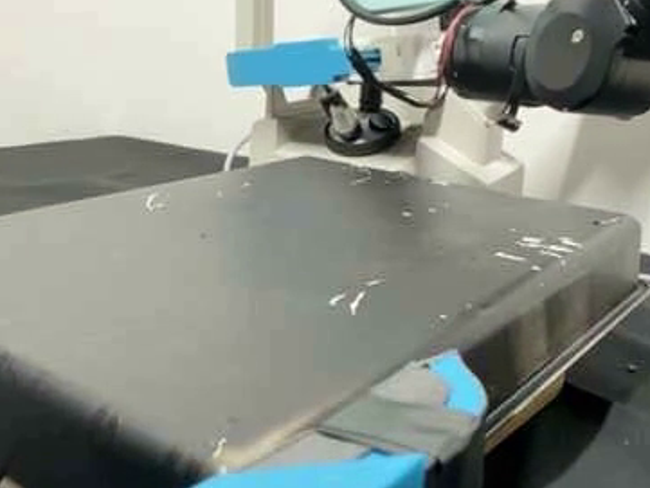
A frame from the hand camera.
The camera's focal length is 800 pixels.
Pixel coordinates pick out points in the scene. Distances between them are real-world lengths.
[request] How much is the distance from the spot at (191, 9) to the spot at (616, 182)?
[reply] They're about 61.9 cm apart.
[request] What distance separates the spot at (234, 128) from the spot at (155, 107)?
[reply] The distance is about 14.9 cm.
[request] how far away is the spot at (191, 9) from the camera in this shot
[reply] It's 111.8 cm away.
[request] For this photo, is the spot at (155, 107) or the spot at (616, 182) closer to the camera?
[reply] That's the spot at (616, 182).
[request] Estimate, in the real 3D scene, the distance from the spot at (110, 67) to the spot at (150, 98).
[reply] Just about 8.3 cm.
